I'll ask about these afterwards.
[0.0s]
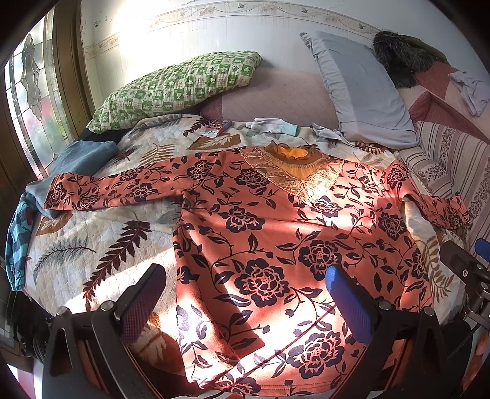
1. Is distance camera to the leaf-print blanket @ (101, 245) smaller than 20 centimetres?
no
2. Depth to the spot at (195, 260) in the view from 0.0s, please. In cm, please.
27
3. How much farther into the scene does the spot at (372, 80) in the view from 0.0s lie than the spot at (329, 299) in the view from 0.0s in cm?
24
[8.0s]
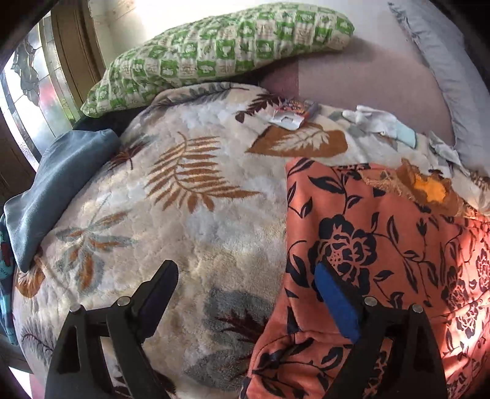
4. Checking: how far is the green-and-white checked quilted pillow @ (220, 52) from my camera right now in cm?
26
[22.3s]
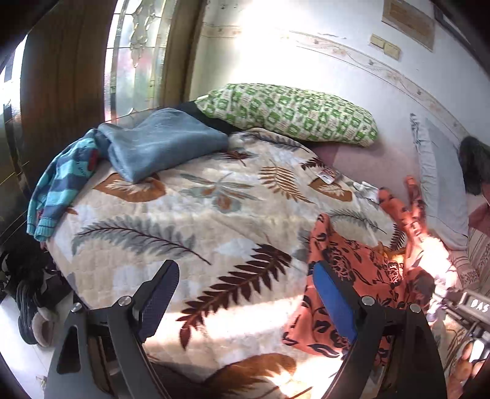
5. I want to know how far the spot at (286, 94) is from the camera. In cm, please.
58
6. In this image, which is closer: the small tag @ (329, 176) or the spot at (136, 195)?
spot at (136, 195)
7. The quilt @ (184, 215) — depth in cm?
31
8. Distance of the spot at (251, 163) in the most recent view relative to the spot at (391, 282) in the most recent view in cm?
46
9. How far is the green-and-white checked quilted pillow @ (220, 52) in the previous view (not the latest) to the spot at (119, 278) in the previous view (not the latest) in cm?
40
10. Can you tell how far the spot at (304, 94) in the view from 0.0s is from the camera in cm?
58
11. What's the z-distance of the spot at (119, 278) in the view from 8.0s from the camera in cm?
15
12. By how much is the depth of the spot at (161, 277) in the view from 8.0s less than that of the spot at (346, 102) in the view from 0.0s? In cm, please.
39
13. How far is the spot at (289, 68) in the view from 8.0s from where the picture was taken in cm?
32
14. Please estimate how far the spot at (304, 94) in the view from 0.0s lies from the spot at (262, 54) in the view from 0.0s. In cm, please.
37
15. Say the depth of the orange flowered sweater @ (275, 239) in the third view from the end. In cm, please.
30
